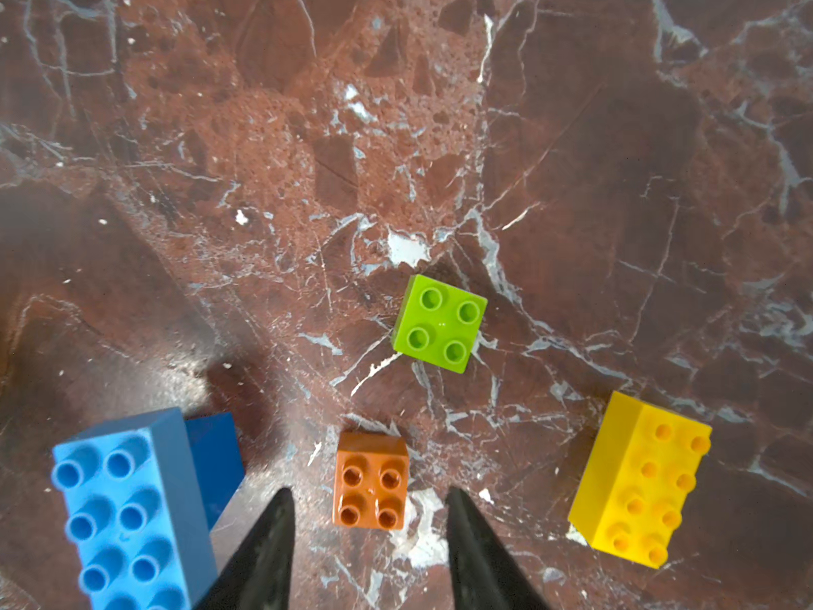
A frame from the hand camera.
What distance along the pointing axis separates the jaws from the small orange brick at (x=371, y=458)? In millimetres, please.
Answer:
43mm
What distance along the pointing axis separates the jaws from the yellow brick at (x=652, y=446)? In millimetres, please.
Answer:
45mm
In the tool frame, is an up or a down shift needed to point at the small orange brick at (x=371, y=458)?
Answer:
down
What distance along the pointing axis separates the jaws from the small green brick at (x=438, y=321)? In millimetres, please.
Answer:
64mm
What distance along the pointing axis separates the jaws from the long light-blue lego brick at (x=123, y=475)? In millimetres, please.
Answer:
10mm
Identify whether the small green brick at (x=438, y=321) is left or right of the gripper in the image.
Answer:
right
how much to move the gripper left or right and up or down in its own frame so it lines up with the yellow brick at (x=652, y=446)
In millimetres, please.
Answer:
121mm to the right / 28mm down
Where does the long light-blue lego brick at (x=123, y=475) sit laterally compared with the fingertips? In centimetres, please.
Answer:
7.6cm to the left
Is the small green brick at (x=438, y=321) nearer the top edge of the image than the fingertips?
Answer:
yes
